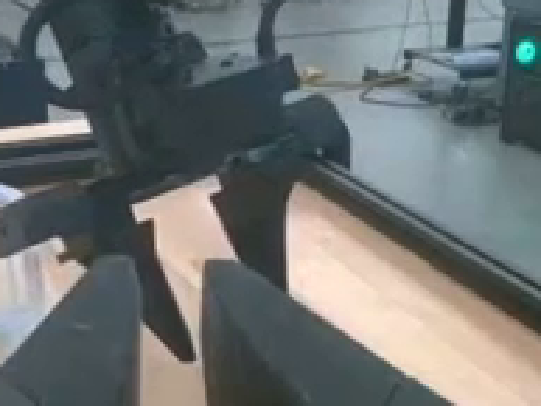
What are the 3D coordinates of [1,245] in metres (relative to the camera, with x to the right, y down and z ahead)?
(-0.118, 0.019, 0.388)

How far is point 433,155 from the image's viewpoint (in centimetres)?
373.8

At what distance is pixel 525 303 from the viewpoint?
56.3 cm

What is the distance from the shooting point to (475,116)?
4056mm

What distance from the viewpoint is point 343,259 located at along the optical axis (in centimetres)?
63.6

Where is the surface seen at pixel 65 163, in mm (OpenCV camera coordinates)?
(-173, -33, 757)

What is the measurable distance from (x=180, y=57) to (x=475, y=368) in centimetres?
23.0

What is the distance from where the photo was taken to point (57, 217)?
0.40 meters

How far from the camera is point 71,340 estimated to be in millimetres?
80

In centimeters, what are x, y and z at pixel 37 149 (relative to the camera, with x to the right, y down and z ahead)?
(-20.3, -4.6, 77.6)

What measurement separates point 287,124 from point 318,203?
11.44 inches

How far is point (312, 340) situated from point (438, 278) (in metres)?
0.54

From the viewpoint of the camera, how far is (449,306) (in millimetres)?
579

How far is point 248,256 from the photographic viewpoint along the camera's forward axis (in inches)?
18.43

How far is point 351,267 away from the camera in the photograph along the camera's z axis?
2.056ft
